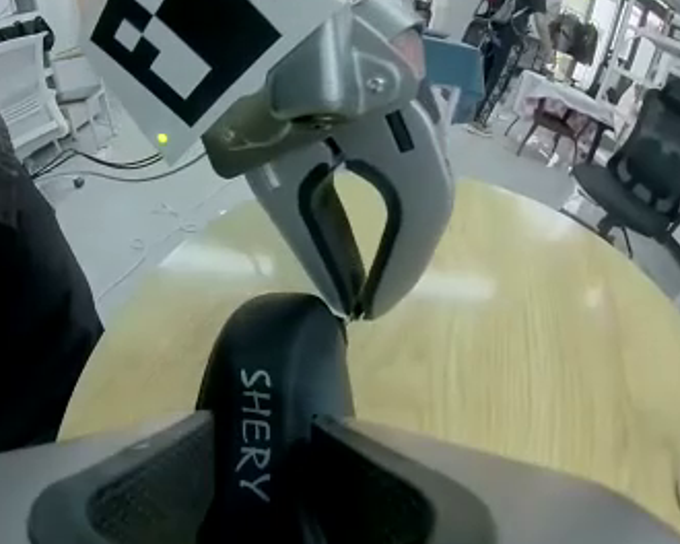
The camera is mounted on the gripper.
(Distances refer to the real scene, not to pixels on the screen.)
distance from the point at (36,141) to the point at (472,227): 180.6 cm
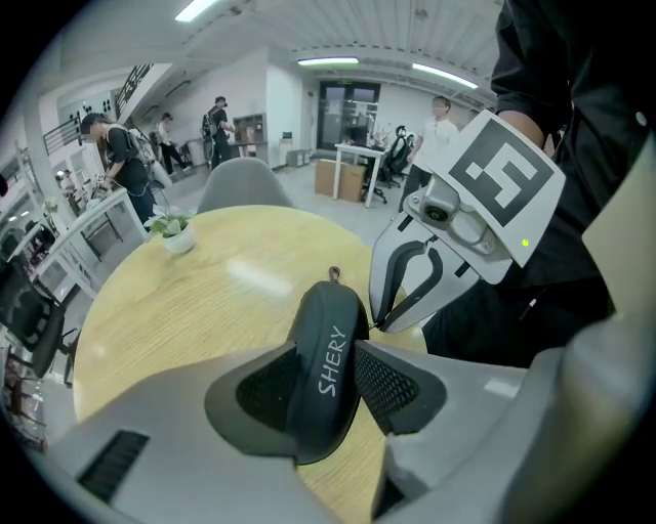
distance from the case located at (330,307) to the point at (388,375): 7.2 cm
